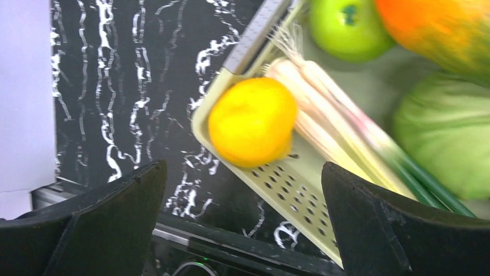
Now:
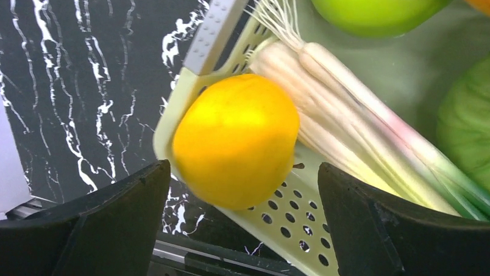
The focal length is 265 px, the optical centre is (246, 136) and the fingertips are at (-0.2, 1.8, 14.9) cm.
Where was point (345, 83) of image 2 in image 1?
[331, 88]
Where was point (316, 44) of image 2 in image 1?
[313, 62]
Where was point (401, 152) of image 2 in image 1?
[366, 138]
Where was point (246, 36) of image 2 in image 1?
[265, 54]
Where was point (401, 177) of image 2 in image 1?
[366, 158]
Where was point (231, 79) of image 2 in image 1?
[254, 79]
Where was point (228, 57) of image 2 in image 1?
[250, 67]
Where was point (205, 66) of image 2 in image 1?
[238, 68]
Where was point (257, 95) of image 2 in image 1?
[271, 90]
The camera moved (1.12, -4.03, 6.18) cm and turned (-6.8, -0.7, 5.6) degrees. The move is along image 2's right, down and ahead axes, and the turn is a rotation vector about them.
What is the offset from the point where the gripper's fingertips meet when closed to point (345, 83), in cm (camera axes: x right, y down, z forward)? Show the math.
Same point in image 1: (331, 88)
Lens distortion: small
With the camera's turn undone = (331, 88) rotated by (6.8, 0.7, -5.6) degrees = (330, 46)
Disparity in y = 46 - 83 = -37 px
Pixels from centre = 46 - 136 = -90 px
Depth = (focal length * move down - pixels from centre * move ahead) / disparity = (265 * (-4.03) - (-90) * 6.18) / (-37) = (-1067.95 - (-556.2)) / (-37) = -511.75 / (-37) = 13.8 cm
Right of the camera = (x - centre x) * depth / focal length = (345 - 246) * 13.8 / 265 = 5.2 cm
Down from the camera = (y - centre y) * depth / focal length = (83 - 136) * 13.8 / 265 = -2.8 cm
Offset = (right, down, depth) - fingertips = (5.2, -2.8, 13.8) - (-0.2, 1.8, 14.9) = (5.4, -4.6, -1.1) cm
Is that point where the fingertips would close? no
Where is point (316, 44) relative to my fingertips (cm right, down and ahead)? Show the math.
Same point in image 1: (313, 62)
Lens distortion: small
With the camera's turn undone = (313, 62) rotated by (6.8, 0.7, -5.6) degrees = (310, 20)
Disparity in y = 20 - 44 = -24 px
Pixels from centre = 20 - 136 = -116 px
Depth = (focal length * move down - pixels from centre * move ahead) / disparity = (265 * (-4.03) - (-116) * 6.18) / (-24) = (-1067.95 - (-716.88)) / (-24) = -351.07 / (-24) = 14.6 cm
Right of the camera = (x - centre x) * depth / focal length = (316 - 246) * 14.6 / 265 = 3.9 cm
Down from the camera = (y - centre y) * depth / focal length = (44 - 136) * 14.6 / 265 = -5.1 cm
Offset = (right, down, depth) - fingertips = (3.9, -5.1, 14.6) - (-0.2, 1.8, 14.9) = (4.1, -6.9, -0.3) cm
Is that point where the fingertips would close? no
